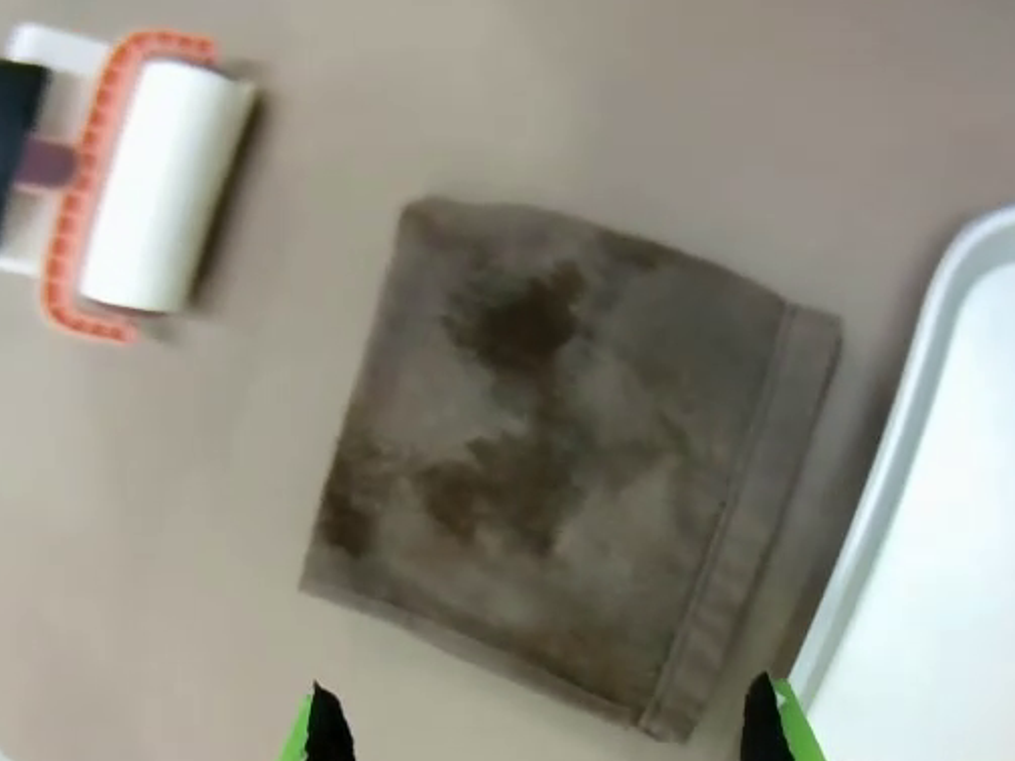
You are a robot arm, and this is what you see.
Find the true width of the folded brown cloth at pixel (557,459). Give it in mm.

163 millimeters

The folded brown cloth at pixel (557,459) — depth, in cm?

25.6 centimeters

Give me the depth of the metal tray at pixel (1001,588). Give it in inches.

8.7 inches

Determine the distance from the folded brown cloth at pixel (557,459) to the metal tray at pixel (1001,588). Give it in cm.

16.7 centimeters

